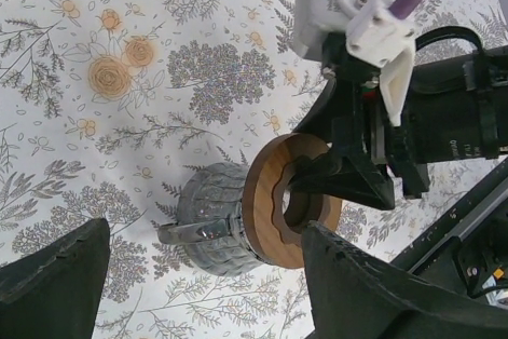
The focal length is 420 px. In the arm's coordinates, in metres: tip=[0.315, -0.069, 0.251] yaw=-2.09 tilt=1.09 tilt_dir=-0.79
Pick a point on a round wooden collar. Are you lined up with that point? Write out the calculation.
Round wooden collar: pixel (275, 225)
Going straight down, the gripper lands at: (76, 236)
Offset right in the image ~ 0.115 m
Offset up in the image ~ 0.010 m
Image right, in the arm's axes = (cos(yaw), sin(yaw)) = (cos(-2.09), sin(-2.09)) = (-0.496, -0.868)
Image up, in the arm's axes = (-sin(yaw), cos(yaw)) = (0.868, -0.496)
Move = offset right * image right + offset up * image up = 0.115 * (-0.496, -0.868) + 0.010 * (0.868, -0.496) = (-0.048, -0.105) m
Target = tip + move = (0.315, -0.069) + (-0.048, -0.105) = (0.267, -0.174) m
Length of the move = sqrt((-0.048)**2 + (-0.105)**2) = 0.115 m
Lined up (within 0.02 m)? 0.115 >= 0.02, so no
